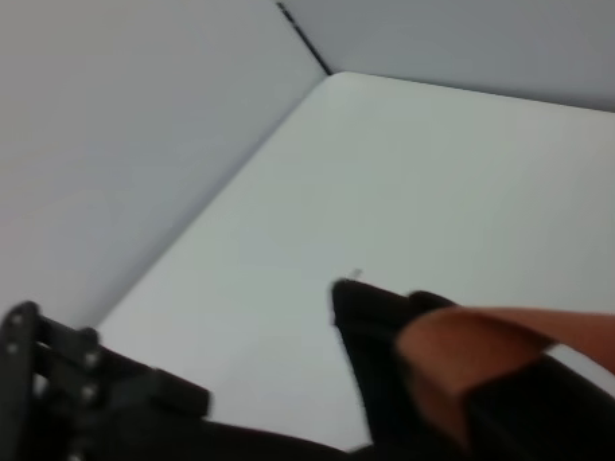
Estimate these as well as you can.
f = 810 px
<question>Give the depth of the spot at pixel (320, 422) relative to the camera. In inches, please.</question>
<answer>19.9in.</answer>
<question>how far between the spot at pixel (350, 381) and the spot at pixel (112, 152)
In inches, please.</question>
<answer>11.6in.</answer>
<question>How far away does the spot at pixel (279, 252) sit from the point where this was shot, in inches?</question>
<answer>25.3in.</answer>
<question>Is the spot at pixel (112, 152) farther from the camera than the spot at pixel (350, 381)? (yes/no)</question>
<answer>Yes.</answer>
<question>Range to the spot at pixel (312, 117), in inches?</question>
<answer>29.5in.</answer>
